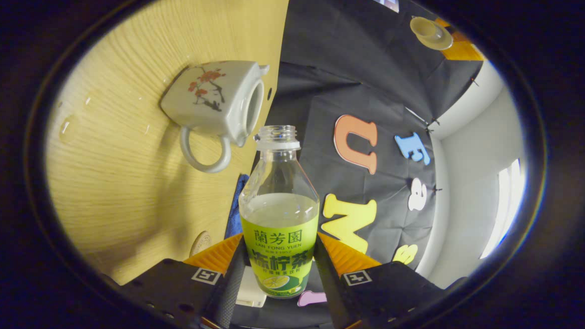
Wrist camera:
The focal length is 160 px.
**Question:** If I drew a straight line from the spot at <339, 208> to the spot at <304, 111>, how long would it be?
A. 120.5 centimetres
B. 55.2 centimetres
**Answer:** B.

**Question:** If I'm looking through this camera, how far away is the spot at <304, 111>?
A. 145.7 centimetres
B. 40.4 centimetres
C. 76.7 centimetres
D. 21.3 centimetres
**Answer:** C.

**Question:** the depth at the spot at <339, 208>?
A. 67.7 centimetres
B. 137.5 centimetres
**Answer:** A.

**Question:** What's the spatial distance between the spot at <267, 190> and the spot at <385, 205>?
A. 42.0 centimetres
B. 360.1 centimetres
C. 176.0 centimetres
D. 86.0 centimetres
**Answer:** D.

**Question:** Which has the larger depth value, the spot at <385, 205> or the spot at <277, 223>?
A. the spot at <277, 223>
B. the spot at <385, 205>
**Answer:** B.

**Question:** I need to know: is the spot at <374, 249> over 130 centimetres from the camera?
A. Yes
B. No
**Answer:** B.

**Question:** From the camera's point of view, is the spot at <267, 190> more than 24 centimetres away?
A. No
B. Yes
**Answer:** A.

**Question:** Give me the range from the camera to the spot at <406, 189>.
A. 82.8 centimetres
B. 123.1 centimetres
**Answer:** A.

